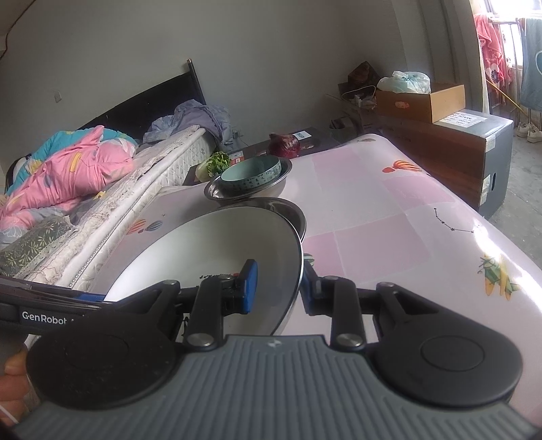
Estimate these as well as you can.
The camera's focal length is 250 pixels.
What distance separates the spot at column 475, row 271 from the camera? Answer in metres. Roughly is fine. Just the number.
0.20

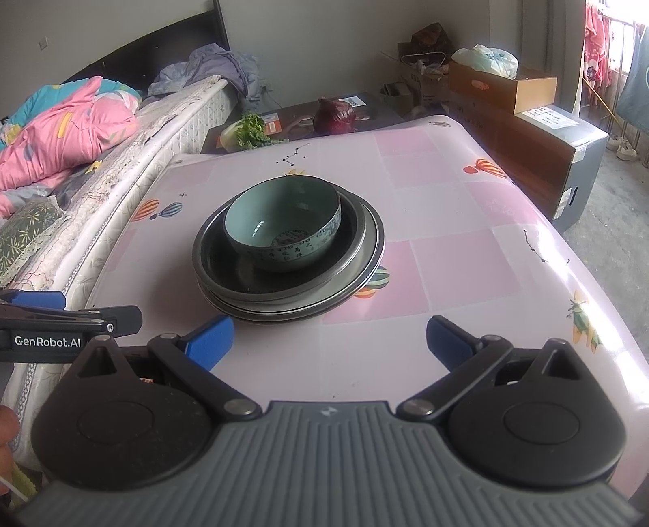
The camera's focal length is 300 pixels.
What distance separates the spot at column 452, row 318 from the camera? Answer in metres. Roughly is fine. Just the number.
0.26

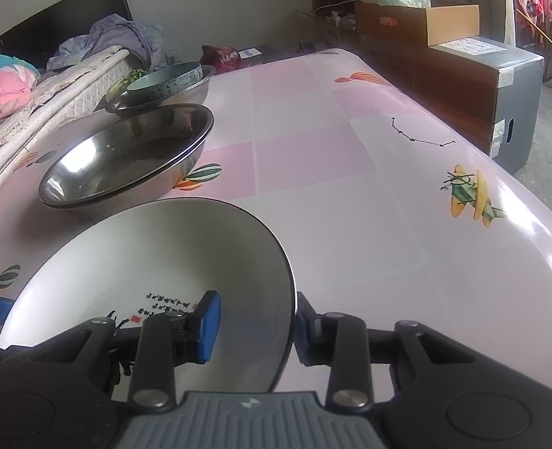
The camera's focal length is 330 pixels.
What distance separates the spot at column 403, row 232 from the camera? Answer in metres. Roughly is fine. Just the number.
0.21

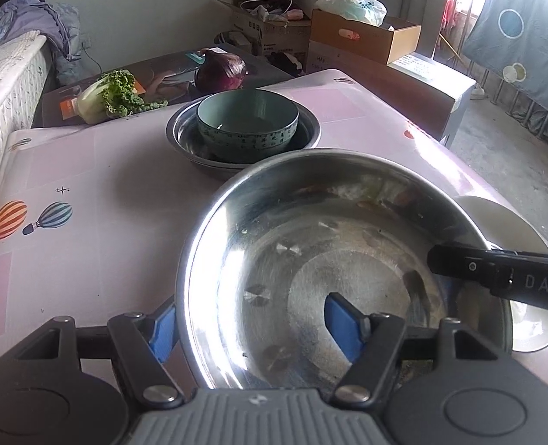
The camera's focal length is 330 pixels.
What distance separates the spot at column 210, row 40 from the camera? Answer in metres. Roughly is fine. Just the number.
1.66

